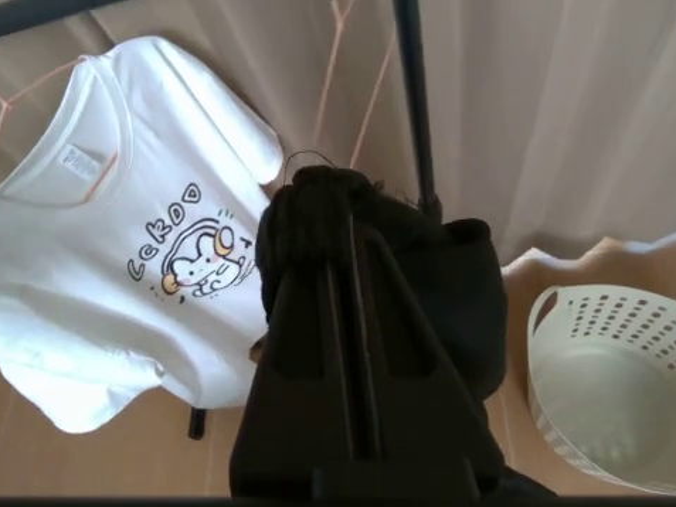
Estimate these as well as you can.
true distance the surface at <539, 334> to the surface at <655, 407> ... 0.374 m
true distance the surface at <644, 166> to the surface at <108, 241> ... 1.025 m
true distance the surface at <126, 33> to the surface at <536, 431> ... 1.239 m
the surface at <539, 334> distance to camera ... 1.044 m
